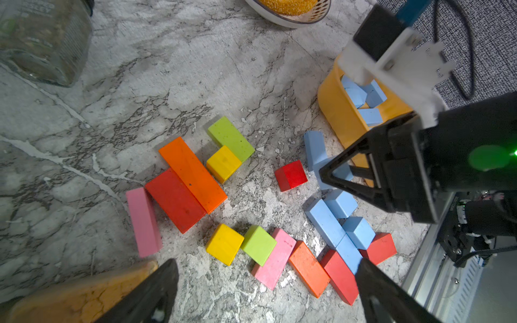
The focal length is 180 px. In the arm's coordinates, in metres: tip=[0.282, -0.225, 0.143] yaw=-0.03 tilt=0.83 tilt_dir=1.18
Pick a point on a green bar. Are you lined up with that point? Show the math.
Green bar: at (231, 138)
Where the gripper would land if lowered vertically: (228, 245)
Gap right in the image ≈ -0.001 m
Gap up in the image ≈ 0.116 m
Image right, in the arm's axes = (cos(yaw), sin(yaw)) = (cos(-0.03), sin(-0.03)) = (1.000, -0.030)
Image up, in the arm's axes = (-sin(yaw), cos(yaw)) = (0.030, 1.000)
Move = gap right × image right + gap up × image up = -0.001 × (1.000, -0.030) + 0.116 × (0.030, 1.000) = (0.002, 0.116) m
Goal = tip + move = (0.282, -0.225) + (0.002, 0.116) = (0.284, -0.109) m
Length of the move = √(0.002² + 0.116²) = 0.116 m
Lined up (within 0.02 m)? 0.116 ≥ 0.02, so no
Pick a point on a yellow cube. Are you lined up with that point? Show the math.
Yellow cube: at (223, 163)
Where the gripper would land if lowered vertically: (228, 245)
Gap right in the image ≈ -0.010 m
Gap up in the image ≈ 0.081 m
Image right, in the arm's axes = (cos(yaw), sin(yaw)) = (cos(-0.03), sin(-0.03)) = (1.000, -0.030)
Image up, in the arm's axes = (-sin(yaw), cos(yaw)) = (0.030, 1.000)
Move = gap right × image right + gap up × image up = -0.010 × (1.000, -0.030) + 0.081 × (0.030, 1.000) = (-0.008, 0.081) m
Goal = tip + move = (0.282, -0.225) + (-0.008, 0.081) = (0.274, -0.144) m
Length of the move = √((-0.008)² + 0.081²) = 0.081 m
Lined up (within 0.02 m)? 0.081 ≥ 0.02, so no
